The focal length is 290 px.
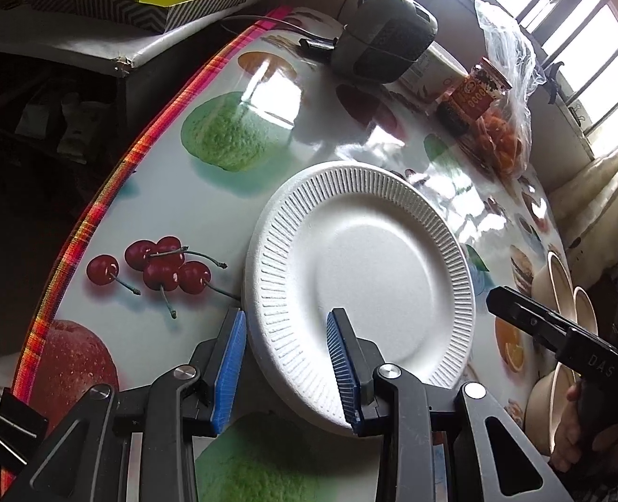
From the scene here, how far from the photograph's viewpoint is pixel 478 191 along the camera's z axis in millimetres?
351

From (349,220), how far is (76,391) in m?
0.19

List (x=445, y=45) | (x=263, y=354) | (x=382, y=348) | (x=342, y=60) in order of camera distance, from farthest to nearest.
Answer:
(x=445, y=45) → (x=342, y=60) → (x=382, y=348) → (x=263, y=354)

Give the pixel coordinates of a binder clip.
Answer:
(1,418)

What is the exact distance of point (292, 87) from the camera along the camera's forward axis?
259 mm

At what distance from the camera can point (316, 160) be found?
0.738ft

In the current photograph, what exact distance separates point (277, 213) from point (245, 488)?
15.1 cm

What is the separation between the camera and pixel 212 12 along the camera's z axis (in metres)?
0.29

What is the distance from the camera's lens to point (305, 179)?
0.554ft

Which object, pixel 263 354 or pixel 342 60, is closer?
pixel 263 354

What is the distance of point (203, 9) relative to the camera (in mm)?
265

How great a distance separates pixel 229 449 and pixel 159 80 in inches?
16.29

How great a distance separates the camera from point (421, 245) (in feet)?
0.68

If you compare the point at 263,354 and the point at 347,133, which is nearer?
the point at 263,354

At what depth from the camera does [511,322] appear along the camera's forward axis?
153 millimetres

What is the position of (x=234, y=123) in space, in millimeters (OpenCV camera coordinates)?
(-56, -99, 204)

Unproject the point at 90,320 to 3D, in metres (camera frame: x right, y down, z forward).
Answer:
(-0.110, 0.037, 0.113)

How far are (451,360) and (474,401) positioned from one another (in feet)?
0.41
